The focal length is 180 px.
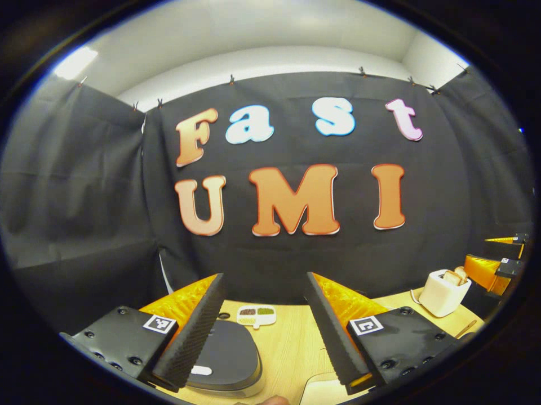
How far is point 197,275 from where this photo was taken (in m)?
1.01

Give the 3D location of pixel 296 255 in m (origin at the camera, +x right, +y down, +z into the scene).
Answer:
(0.117, 0.263, 0.757)

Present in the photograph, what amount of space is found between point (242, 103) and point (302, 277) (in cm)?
106.1

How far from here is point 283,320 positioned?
0.58 metres

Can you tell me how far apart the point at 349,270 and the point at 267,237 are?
41.2 centimetres

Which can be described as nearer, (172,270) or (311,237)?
(311,237)

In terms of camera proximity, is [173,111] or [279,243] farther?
[173,111]

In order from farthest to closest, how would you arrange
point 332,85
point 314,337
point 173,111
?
point 173,111
point 332,85
point 314,337

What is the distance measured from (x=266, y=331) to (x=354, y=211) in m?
0.64

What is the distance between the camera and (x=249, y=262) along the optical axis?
2.705ft

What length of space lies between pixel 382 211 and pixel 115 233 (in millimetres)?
1299

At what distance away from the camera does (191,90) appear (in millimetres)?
996

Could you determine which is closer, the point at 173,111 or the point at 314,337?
the point at 314,337

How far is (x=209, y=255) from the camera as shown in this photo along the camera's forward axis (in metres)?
0.90

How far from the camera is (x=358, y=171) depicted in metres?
0.69

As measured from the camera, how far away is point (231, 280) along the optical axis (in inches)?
33.84

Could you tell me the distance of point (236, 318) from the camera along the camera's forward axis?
1.947 feet

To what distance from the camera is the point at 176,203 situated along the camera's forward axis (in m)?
1.02

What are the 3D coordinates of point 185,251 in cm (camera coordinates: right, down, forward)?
(-54.3, 35.3, 102.1)

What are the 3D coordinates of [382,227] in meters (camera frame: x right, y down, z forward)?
(0.480, 0.119, 0.661)

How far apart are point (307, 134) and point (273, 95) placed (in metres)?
0.33

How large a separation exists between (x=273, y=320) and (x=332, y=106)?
1.11 m

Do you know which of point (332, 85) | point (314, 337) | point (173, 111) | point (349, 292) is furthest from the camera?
point (173, 111)
